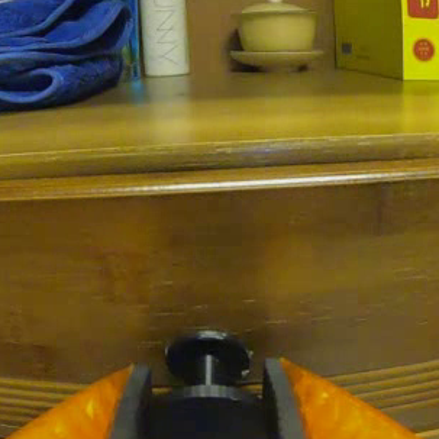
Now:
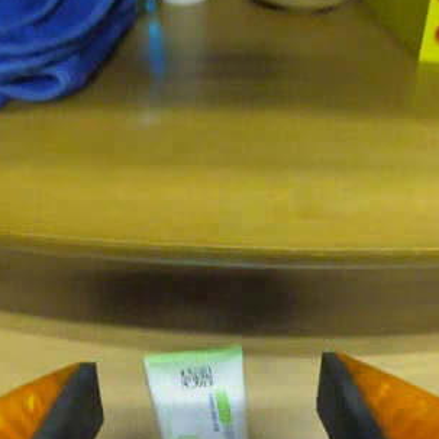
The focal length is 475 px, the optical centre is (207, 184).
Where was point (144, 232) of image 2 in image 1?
[149, 149]
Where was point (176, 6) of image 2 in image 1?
[159, 76]
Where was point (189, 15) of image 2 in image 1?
[172, 82]
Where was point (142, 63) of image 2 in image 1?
[126, 98]
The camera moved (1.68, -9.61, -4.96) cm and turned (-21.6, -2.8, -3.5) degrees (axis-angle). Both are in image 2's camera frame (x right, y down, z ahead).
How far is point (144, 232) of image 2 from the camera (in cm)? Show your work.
Same point in image 1: (149, 149)
Lens distortion: too large to triangulate
Depth ≈ 19.5 cm
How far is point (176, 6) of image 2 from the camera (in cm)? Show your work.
Same point in image 1: (159, 76)
Lens distortion: too large to triangulate
Depth ≈ 44.7 cm
